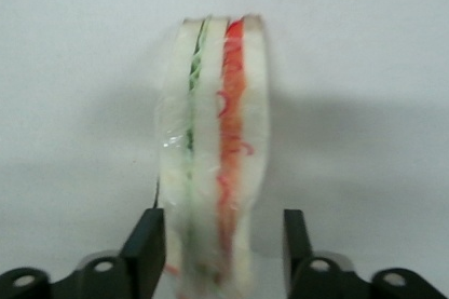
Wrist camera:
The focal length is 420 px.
In the wrist-mounted camera's picture, how far above or below the tool's aim does the smooth cream tray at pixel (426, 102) appear? Roughly is fine. -> 3cm up.
Side offset from my fingertips to the smooth cream tray? Roughly is fine. -> Looks like 12cm to the right.
What's the hand-relative offset to the sandwich? Roughly is fine. -> Roughly 1cm to the left, 1cm up and 3cm forward.
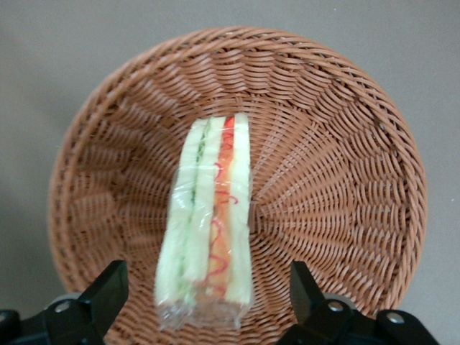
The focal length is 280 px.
In the wrist-mounted camera's picture, how far above or below the tool's aim does the round reddish-brown wicker basket at pixel (345, 116) appear? Roughly is fine. -> 9cm up.
Side offset from my fingertips to the round reddish-brown wicker basket at pixel (345, 116)? Roughly is fine. -> Looks like 10cm to the right.
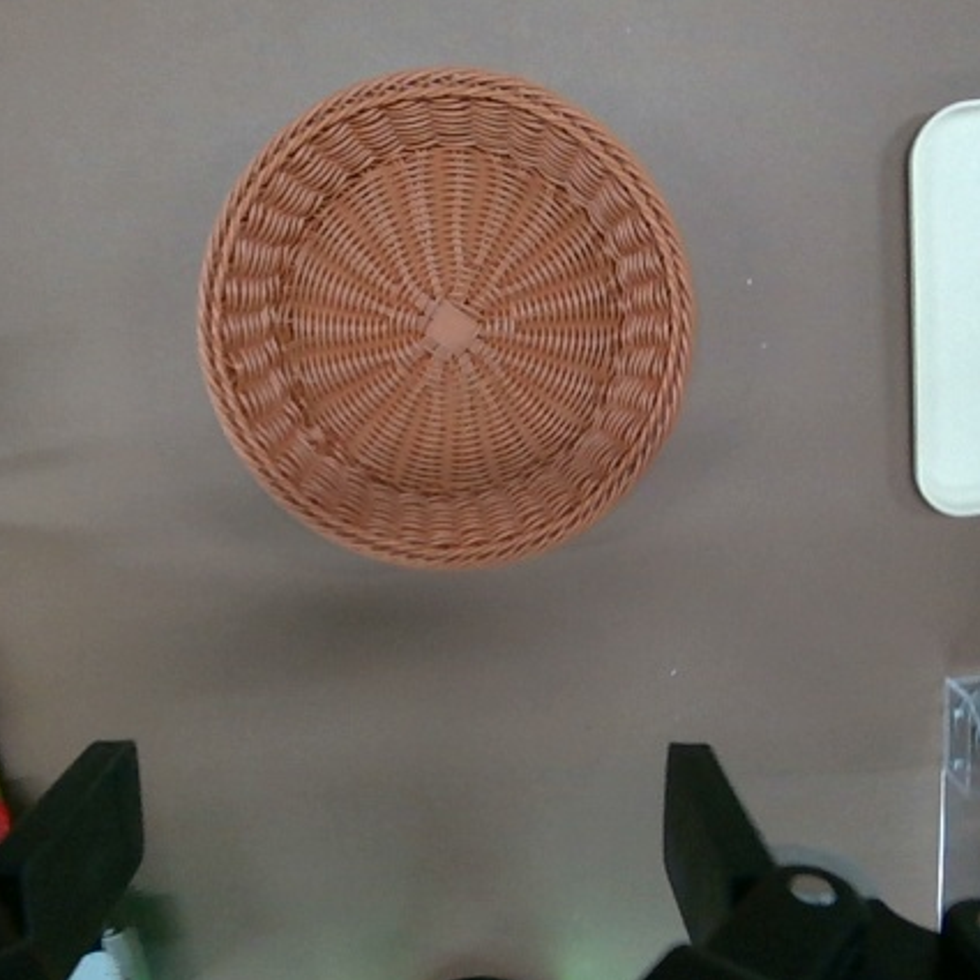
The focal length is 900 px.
In the wrist-mounted camera's picture, how far above or below the tool's aim does the reddish-brown wicker basket at pixel (448, 321) appear? Roughly is fine. -> 8cm up.
